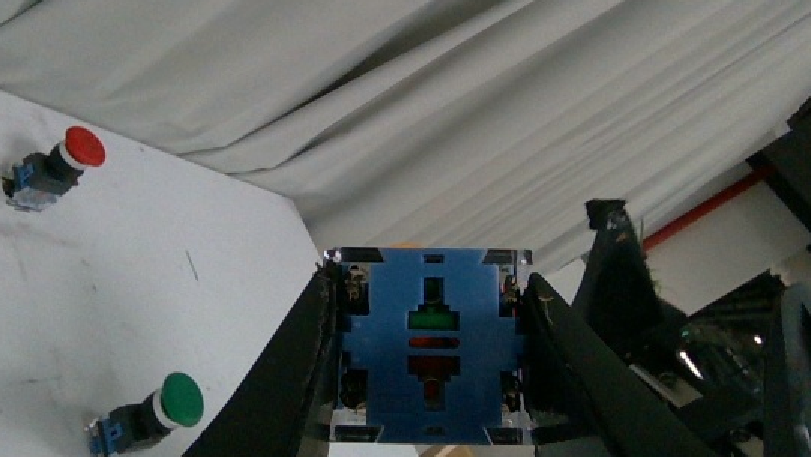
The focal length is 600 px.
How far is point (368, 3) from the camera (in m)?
0.636
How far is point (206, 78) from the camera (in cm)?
64.3
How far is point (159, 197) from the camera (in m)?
0.675
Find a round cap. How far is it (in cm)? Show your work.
Position in the image: (180, 399)
Edges: (182, 373), (182, 424)
Size in the image = 424 - 373 = 51 px
Physical size: about 3.4 cm
Depth = focal length * physical size / size in the image = 600 * 3.4 / 51 = 40.0 cm
